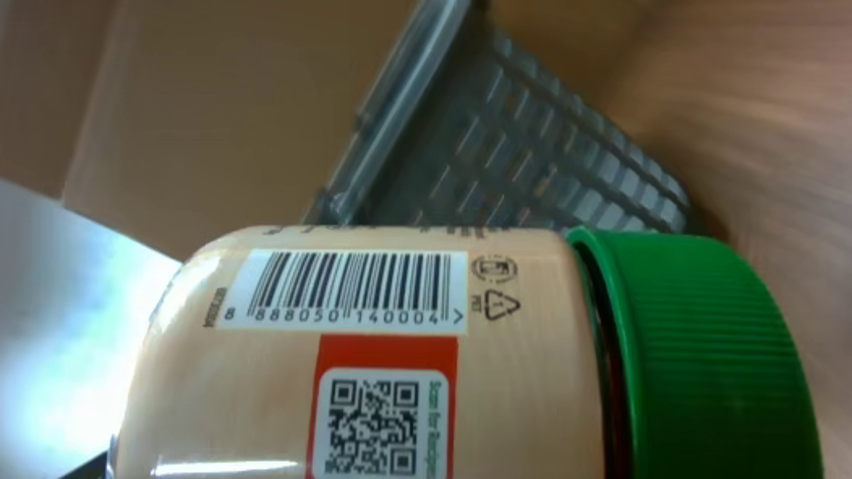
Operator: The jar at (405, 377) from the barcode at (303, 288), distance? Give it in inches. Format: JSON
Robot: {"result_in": 0.8}
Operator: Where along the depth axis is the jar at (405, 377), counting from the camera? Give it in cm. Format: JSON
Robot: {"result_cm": 6.4}
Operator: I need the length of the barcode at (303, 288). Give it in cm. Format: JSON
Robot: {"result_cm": 3.2}
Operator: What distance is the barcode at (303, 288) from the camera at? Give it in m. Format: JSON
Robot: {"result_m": 0.072}
